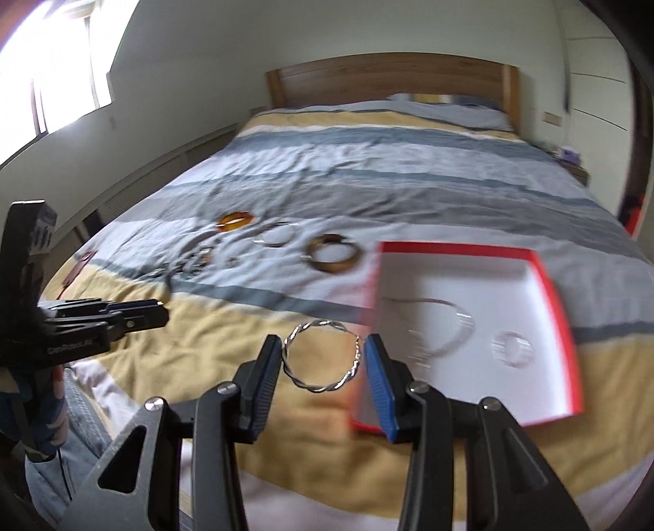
Q1. Find which of the surface at (210, 136) and the surface at (513, 333) lies farther from the camera.
A1. the surface at (210, 136)

Q2. Is the surface at (211, 358) further away from the camera than the surface at (247, 319)?
A2. no

Q3. I need to know: is the surface at (148, 394) nearer the camera than the surface at (487, 214) is?
A3. yes

Q4. Along the viewing direction, how far away is the surface at (148, 362)?
A4. 8.7 inches

